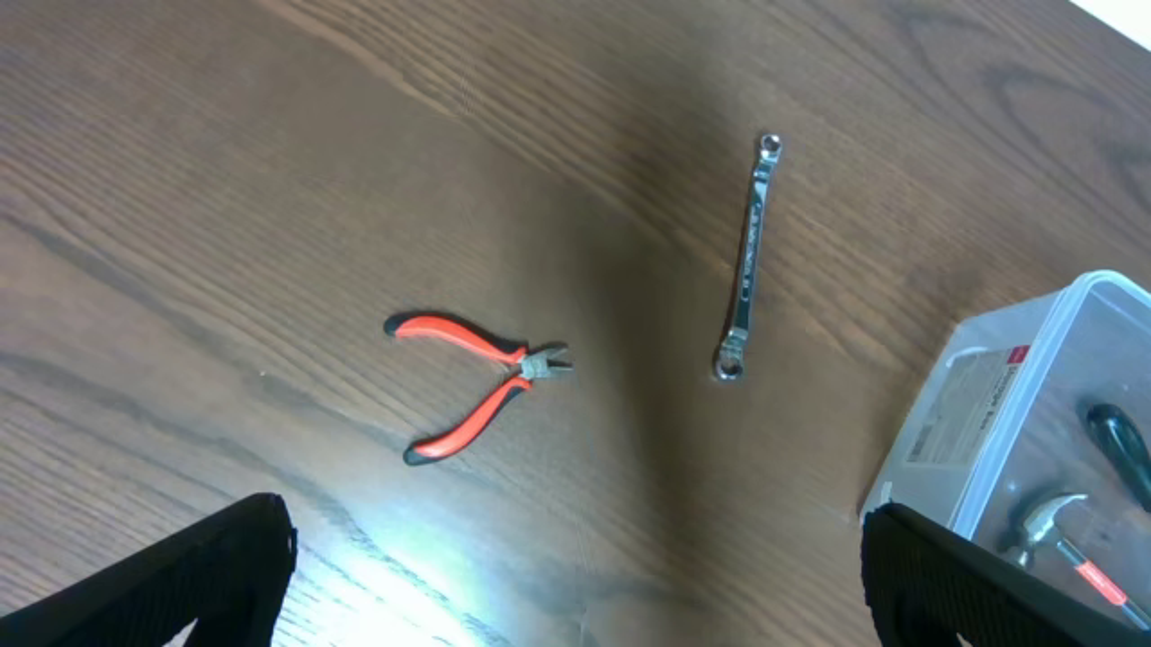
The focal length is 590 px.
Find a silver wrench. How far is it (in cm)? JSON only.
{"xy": [729, 353], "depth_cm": 36.7}
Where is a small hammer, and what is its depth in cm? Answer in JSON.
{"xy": [1040, 532], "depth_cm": 36.8}
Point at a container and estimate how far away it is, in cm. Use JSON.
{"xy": [1045, 358], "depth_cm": 28.7}
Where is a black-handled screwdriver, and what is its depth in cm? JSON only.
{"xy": [1112, 432], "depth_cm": 38.1}
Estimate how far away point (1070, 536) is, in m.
0.381
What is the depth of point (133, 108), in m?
0.344
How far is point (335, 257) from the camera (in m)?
0.347
